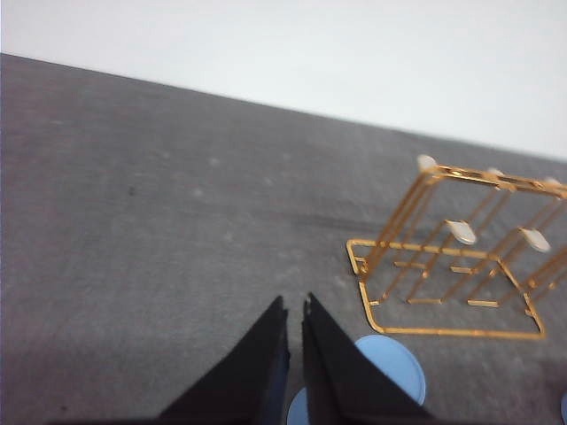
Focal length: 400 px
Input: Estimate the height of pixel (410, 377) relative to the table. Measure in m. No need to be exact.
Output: Its height is 0.11 m.
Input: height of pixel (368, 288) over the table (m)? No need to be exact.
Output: Its height is 0.00 m.
